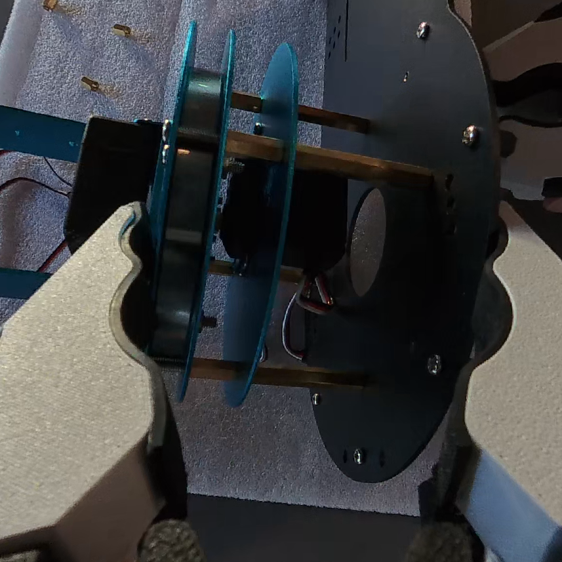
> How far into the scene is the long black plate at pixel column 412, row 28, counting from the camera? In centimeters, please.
Somewhere near 16.5 cm.
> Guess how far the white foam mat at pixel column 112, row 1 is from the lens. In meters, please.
About 0.327 m.
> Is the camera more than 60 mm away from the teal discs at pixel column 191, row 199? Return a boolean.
true
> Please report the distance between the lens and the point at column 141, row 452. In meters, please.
Somewhere near 0.073 m.
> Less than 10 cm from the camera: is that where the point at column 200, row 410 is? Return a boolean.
false
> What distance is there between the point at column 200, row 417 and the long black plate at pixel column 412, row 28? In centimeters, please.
It comes to 19.1 cm.
